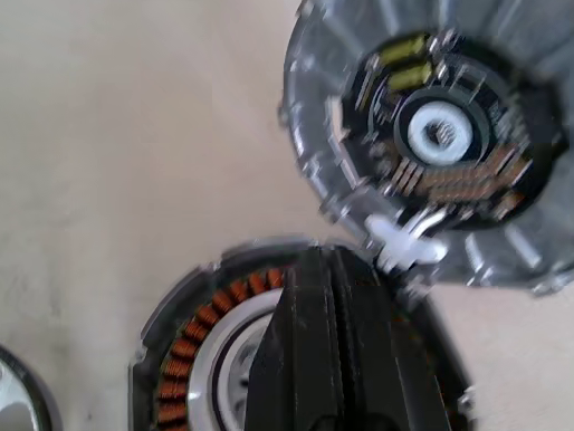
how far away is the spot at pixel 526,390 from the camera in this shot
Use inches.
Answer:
5.7 inches, roughly.
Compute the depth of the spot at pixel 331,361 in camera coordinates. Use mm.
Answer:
The camera is 66 millimeters from the spot at pixel 331,361.
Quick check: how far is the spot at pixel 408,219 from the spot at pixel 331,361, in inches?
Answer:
2.7 inches or so.
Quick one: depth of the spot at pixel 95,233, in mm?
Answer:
Estimated at 181 millimeters.
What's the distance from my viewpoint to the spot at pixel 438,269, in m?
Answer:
The camera is 0.126 meters from the spot at pixel 438,269.
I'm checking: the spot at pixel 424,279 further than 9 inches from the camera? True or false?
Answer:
False.
